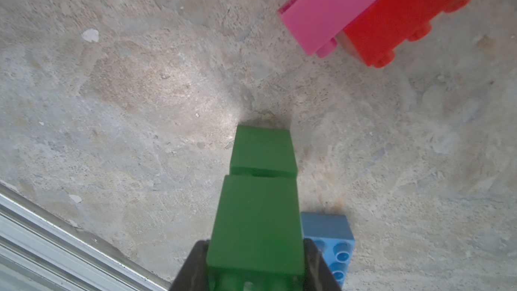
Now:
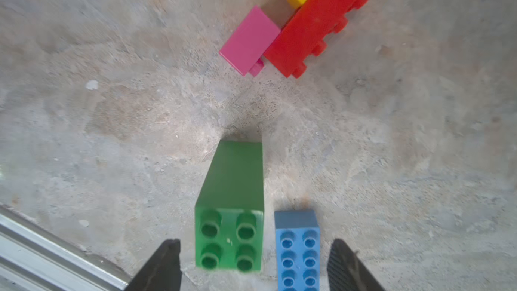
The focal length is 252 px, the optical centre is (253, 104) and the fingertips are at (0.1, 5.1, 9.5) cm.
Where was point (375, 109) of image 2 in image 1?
[450, 113]
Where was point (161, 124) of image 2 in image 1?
[178, 98]
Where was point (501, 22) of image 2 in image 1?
out of view
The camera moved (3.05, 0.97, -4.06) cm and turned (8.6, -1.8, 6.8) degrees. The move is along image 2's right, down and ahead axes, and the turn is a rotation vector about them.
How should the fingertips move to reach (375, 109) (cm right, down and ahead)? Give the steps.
In image 1: (450, 113)
Lens distortion: small
Without the rotation = (450, 113) rotated by (-8.6, 1.8, -6.8) degrees = (467, 127)
Disparity in x = 467 - 375 = 92 px
Pixels from centre = 467 - 253 = 214 px
Depth = (focal length * move right - pixels from centre * move ahead) / disparity = (252 * 3.05 - 214 * (-4.06)) / 92 = (768.6 - (-868.84)) / 92 = 1637.44 / 92 = 17.8 cm
Right of the camera = (x - centre x) * depth / focal length = (375 - 253) * 17.8 / 252 = 8.6 cm
Down from the camera = (y - centre y) * depth / focal length = (109 - 104) * 17.8 / 252 = 0.4 cm
From the fingertips = (right, down, depth) - fingertips = (8.6, 0.4, 17.8) - (0.1, 5.1, 9.5) = (8.5, -4.7, 8.3) cm
Between the fingers? no
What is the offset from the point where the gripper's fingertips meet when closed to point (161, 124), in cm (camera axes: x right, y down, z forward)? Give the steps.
In image 1: (178, 98)
Lens distortion: small
Without the rotation = (178, 98) rotated by (-8.6, 1.8, -6.8) degrees = (188, 144)
Disparity in x = 188 - 161 = 27 px
Pixels from centre = 188 - 253 = -65 px
Depth = (focal length * move right - pixels from centre * move ahead) / disparity = (252 * 3.05 - (-65) * (-4.06)) / 27 = (768.6 - 263.9) / 27 = 504.7 / 27 = 18.7 cm
Right of the camera ~ -6.8 cm
Down from the camera ~ 1.3 cm
From the fingertips = (right, down, depth) - fingertips = (-6.8, 1.3, 18.7) - (0.1, 5.1, 9.5) = (-6.9, -3.8, 9.2) cm
Between the fingers? no
